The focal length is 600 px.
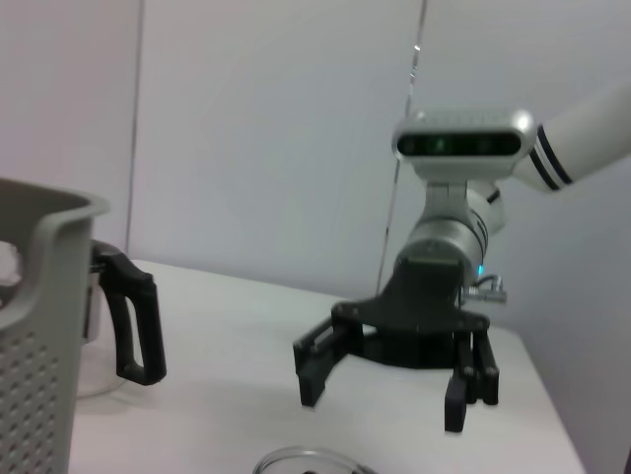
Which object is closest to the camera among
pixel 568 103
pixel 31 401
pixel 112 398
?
pixel 31 401

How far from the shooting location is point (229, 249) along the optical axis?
917mm

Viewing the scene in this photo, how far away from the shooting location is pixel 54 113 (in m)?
0.727

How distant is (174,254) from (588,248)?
60.0 centimetres

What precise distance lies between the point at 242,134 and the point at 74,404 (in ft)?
1.989

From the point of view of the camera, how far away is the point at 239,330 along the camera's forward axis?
69.3cm

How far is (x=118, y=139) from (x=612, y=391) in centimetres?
78.9

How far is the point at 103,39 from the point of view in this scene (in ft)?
2.555

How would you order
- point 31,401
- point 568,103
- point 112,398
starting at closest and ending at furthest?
point 31,401
point 112,398
point 568,103

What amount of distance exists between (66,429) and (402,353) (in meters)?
0.189

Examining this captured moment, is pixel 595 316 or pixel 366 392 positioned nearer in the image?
pixel 366 392

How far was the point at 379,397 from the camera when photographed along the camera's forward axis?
1.895 feet

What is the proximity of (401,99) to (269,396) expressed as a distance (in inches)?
18.57

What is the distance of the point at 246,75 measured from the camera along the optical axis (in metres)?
0.863

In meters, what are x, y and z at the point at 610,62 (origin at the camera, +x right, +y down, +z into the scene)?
(0.389, -0.230, 0.783)

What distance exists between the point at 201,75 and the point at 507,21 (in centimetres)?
42.6

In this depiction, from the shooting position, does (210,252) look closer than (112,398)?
No

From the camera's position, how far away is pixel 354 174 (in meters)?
0.863

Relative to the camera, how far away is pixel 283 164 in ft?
2.881

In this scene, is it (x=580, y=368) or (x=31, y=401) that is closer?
(x=31, y=401)

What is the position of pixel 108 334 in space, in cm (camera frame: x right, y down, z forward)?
(-20.6, 9.7, 62.3)

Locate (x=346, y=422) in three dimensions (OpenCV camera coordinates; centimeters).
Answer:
(3.2, 15.7, 52.1)

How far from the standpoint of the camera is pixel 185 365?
0.586 meters
